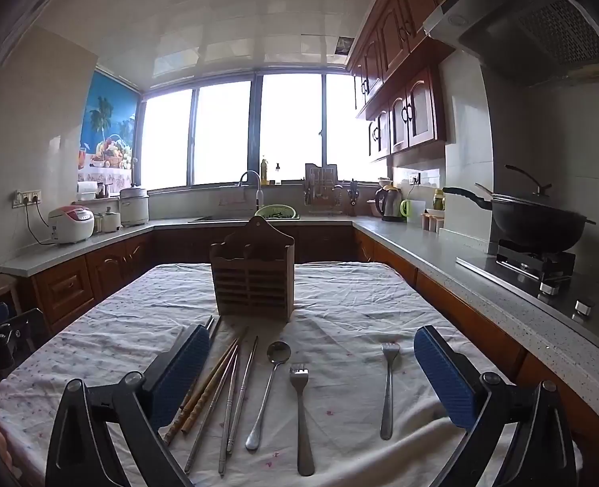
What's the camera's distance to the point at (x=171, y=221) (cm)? approximately 166 cm
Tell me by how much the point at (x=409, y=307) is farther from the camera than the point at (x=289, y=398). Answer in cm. approximately 19 cm
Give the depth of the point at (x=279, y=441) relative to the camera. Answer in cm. approximately 16 cm
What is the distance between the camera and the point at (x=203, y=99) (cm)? approximately 203 cm
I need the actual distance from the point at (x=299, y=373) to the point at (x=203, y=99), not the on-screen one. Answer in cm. approximately 258 cm
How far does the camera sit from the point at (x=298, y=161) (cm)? approximately 216 cm
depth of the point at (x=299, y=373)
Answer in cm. approximately 26 cm
